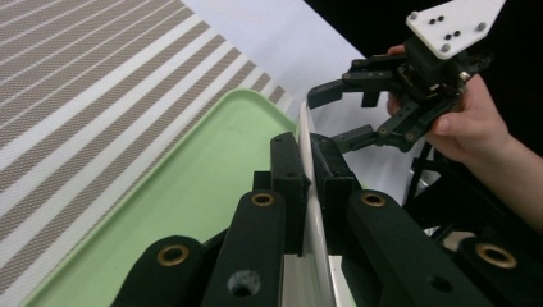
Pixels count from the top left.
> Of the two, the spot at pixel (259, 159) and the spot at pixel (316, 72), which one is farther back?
spot at pixel (316, 72)
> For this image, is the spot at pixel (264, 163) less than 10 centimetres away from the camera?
no
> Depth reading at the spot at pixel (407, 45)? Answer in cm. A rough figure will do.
25
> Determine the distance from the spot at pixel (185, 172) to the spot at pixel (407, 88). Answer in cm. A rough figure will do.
22
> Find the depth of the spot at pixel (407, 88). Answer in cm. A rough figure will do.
26
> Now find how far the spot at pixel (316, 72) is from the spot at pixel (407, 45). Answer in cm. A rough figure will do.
15
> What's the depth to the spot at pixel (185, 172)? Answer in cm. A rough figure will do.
24
